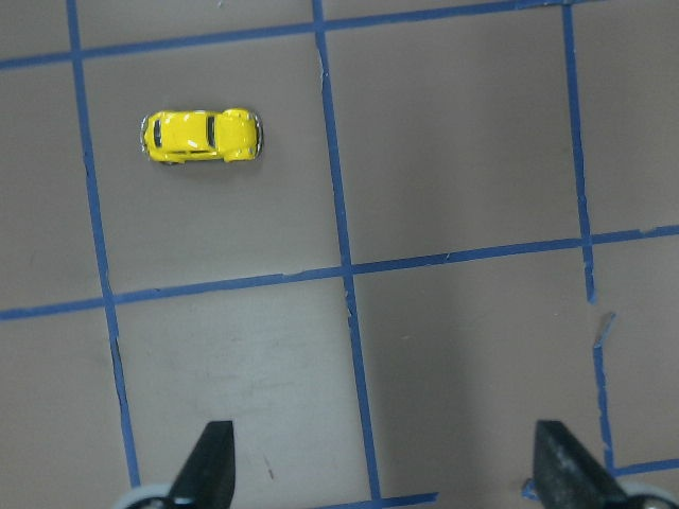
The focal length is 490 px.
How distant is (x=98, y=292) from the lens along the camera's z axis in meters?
0.465

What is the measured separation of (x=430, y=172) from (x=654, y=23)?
9.66 inches

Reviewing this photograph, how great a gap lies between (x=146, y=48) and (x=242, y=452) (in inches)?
15.40

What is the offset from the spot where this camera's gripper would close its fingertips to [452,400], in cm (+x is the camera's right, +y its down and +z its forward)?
(9.1, 8.1, 30.5)

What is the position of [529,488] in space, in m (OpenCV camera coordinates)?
(0.177, 0.224, 0.467)

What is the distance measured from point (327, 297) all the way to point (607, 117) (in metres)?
0.308

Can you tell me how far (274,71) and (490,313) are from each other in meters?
0.303

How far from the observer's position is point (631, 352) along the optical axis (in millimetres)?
461

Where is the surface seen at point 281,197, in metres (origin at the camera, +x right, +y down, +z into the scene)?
(-0.059, -0.052, 0.460)

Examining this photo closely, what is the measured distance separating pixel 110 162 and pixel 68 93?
0.246 ft

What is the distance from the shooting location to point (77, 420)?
47.1 cm

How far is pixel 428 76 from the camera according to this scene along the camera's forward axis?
452mm

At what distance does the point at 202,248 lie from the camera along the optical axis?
1.517 feet

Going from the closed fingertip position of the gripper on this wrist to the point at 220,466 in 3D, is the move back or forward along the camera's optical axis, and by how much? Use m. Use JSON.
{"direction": "back", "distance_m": 0.032}

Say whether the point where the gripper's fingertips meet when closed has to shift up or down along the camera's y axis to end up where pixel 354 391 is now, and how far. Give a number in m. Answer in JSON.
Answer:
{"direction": "down", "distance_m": 0.073}

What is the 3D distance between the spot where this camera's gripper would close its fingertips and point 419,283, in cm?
30.7

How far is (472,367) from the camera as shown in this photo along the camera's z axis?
463 millimetres

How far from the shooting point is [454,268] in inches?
18.09

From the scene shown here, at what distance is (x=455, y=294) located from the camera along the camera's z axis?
0.461 m

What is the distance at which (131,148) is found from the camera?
18.11 inches

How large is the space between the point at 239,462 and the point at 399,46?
0.421 m

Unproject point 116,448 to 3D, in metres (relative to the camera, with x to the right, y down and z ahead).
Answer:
(-0.220, 0.187, 0.471)
